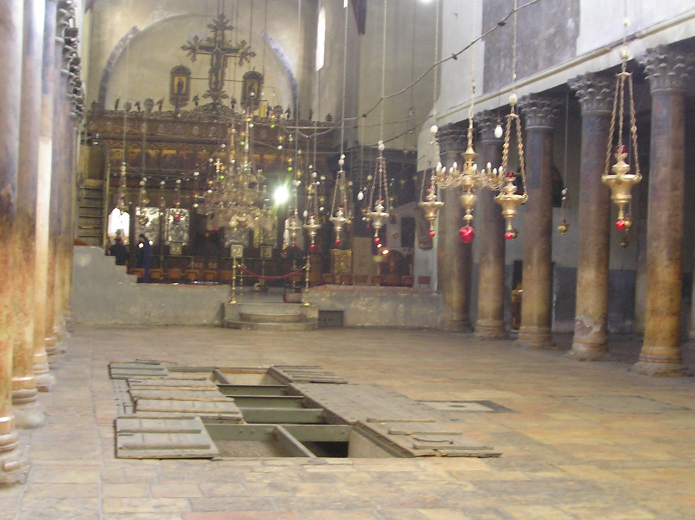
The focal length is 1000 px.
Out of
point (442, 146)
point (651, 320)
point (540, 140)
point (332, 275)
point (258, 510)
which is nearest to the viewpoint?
point (258, 510)

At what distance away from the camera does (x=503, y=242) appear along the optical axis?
60.7 ft

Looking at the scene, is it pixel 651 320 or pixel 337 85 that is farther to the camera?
pixel 337 85

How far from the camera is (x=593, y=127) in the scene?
14935 mm

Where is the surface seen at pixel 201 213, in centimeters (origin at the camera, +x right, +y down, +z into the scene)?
(-323, -103, 2232)

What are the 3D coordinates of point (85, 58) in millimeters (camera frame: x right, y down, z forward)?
(-7294, -5594, 28286)

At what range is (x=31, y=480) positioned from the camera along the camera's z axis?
5.38 metres

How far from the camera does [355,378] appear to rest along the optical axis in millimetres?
11106

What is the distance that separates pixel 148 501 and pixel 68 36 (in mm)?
7789

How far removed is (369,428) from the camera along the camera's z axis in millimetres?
7537

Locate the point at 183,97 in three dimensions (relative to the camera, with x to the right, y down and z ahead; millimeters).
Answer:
(-5257, -5186, 32418)

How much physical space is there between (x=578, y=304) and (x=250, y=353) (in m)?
5.03

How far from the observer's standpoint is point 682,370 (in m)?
12.7

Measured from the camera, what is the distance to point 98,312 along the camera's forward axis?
1904cm

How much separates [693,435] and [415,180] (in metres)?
16.5

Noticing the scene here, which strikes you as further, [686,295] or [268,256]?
[268,256]

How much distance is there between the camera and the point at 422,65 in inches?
971

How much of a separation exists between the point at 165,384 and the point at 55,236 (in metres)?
3.57

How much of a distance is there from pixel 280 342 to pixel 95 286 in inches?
193

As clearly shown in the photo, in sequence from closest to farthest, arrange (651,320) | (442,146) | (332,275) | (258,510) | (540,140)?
(258,510) < (651,320) < (540,140) < (442,146) < (332,275)

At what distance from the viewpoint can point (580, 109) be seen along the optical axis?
63.5 feet

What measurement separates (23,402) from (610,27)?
395 inches

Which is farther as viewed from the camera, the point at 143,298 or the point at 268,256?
the point at 268,256
